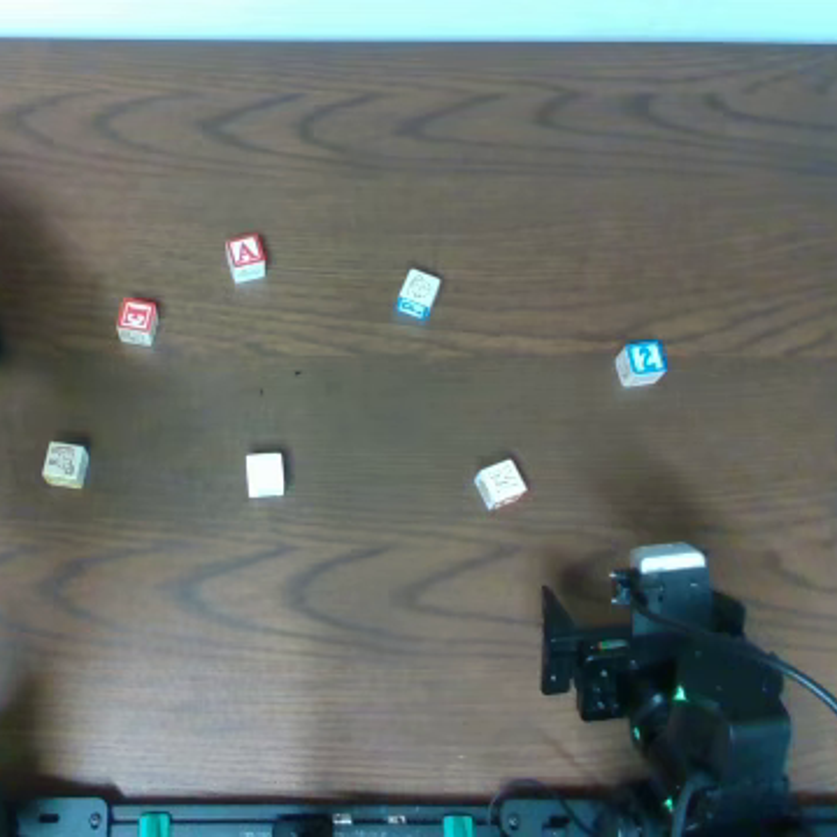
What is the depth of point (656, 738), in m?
0.675
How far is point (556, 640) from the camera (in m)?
0.733
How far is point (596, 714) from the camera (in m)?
0.748
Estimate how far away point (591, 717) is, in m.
0.749
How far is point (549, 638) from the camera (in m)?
0.734
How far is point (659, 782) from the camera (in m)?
0.665
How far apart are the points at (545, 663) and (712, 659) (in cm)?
14.8
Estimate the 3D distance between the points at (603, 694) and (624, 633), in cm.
4.6
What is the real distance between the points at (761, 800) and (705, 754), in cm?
4.1
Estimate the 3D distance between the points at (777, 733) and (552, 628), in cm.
18.0
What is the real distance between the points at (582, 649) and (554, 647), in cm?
2.0
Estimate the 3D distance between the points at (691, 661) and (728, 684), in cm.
2.4
